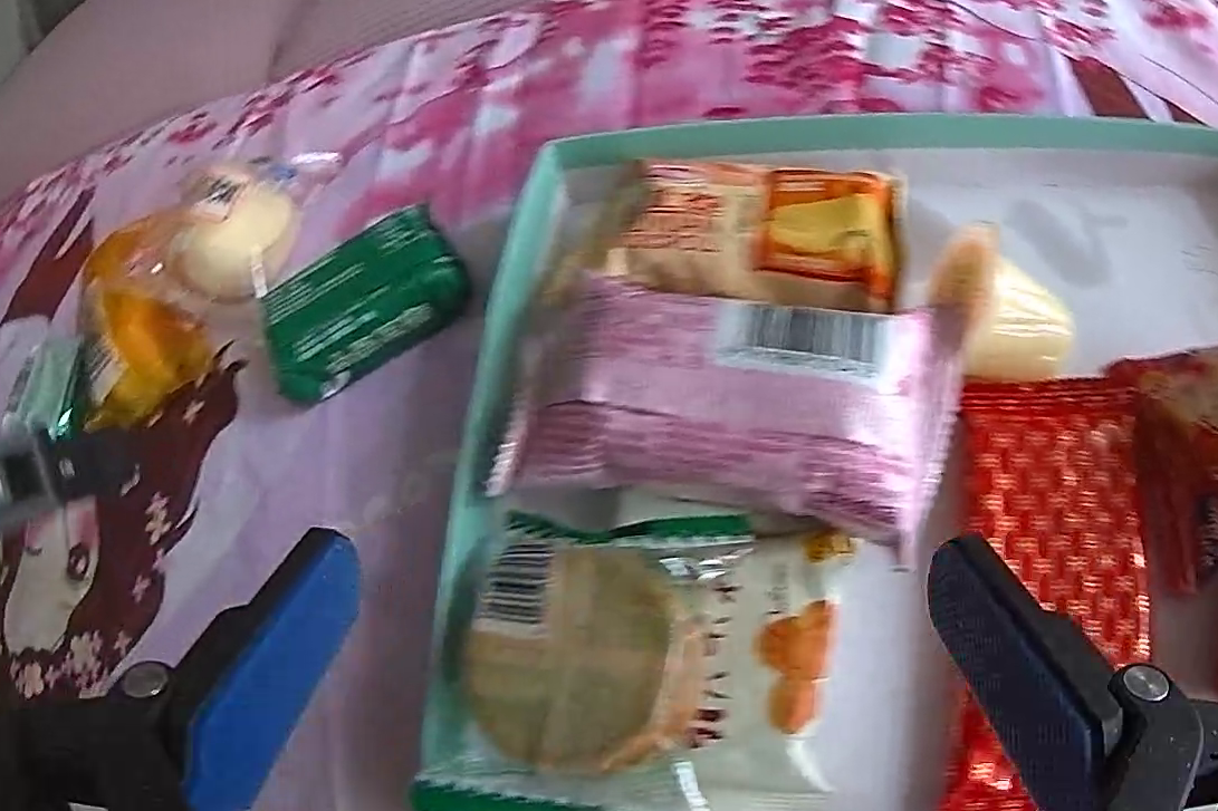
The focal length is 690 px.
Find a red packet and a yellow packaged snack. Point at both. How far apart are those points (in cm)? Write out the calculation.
Red packet: at (1051, 451), depth ≈ 15.3 cm
Yellow packaged snack: at (716, 229), depth ≈ 18.3 cm
Difference in the image plane ≈ 10.4 cm
Depth difference = 18.3 - 15.3 = 3.0 cm
Total distance = sqrt(difference in the image plane^2 + depth difference^2) = sqrt(10.4^2 + 3.0^2) = 10.8 cm
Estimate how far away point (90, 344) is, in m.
0.215
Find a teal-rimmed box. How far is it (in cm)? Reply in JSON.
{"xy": [796, 133], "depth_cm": 21.7}
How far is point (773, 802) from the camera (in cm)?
12.7
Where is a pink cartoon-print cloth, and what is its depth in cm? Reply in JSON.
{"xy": [443, 118], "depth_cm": 29.5}
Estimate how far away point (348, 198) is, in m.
0.278
